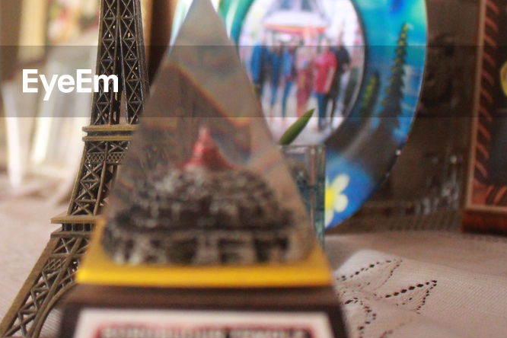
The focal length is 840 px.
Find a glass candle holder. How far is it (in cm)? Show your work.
Location: (309, 180)
Edges: (301, 145), (323, 245)
Size in pixels = sqrt((323 - 301)^2 + (245 - 145)^2) = 102 px
Real size ≈ 4.0 cm
Depth = focal length * real size / size in pixels = 840 * 4.0 / 102 = 32.9 cm
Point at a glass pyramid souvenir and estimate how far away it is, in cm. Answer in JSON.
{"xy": [201, 170], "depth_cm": 22.8}
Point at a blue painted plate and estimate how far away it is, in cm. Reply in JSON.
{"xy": [323, 20], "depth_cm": 40.4}
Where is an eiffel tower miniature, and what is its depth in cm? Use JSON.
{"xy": [104, 104], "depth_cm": 30.5}
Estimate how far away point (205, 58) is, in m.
0.251
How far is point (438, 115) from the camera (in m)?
0.410
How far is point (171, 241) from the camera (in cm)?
21.2
